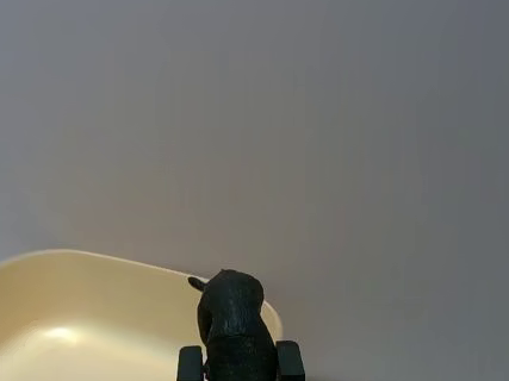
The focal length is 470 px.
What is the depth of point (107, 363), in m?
0.393
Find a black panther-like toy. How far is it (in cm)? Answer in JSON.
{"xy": [236, 357], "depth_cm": 15.8}
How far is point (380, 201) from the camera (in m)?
0.281
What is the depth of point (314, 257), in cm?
31.9
